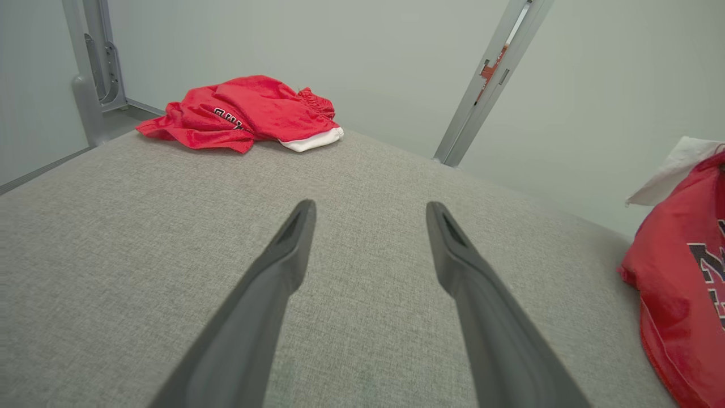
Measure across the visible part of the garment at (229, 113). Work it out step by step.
True span ≈ 23.4 cm
Edges: (164, 115), (334, 112)
Span in pixels = √((334 − 164)² + (115 − 112)²) = 170 px
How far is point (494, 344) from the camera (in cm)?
5.7
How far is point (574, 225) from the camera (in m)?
0.39
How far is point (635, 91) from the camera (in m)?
0.57
